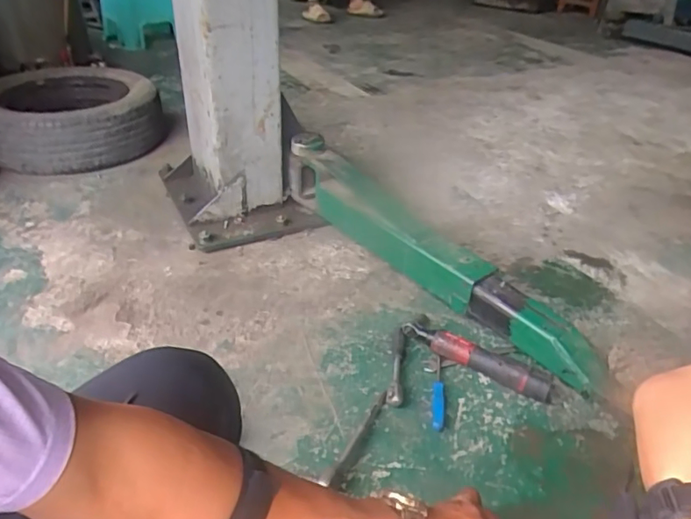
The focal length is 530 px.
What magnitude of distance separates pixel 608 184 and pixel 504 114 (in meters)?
0.572

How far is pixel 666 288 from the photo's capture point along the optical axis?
125.6 centimetres

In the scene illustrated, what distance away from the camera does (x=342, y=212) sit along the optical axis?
1.285 meters

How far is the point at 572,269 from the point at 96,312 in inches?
42.69

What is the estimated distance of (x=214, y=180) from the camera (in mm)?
1288

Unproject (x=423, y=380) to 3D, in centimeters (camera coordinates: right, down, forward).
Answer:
(14.5, 22.2, 98.5)

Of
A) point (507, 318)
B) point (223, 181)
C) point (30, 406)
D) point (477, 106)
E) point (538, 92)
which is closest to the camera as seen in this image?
point (30, 406)

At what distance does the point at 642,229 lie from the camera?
1.440 meters

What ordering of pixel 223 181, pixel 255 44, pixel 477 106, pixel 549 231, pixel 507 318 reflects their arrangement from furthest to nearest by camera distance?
1. pixel 477 106
2. pixel 549 231
3. pixel 223 181
4. pixel 255 44
5. pixel 507 318

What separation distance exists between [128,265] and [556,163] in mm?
1352

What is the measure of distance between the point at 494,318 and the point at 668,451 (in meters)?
0.600

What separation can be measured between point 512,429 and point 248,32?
0.921m

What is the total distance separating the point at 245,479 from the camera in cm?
35.1

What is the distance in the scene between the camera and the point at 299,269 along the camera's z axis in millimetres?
1249

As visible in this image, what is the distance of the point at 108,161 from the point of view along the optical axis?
152.2 centimetres

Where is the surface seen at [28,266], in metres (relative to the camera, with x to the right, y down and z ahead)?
(-0.702, 0.017, 1.184)

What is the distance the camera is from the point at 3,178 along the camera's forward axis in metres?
1.498

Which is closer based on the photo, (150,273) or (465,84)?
(150,273)

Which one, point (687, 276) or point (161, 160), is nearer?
point (687, 276)

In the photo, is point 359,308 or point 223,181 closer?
point 359,308

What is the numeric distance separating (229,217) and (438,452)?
2.439 feet

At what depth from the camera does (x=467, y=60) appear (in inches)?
100.78

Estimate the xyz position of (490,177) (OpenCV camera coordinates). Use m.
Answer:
(0.457, -0.258, 1.685)
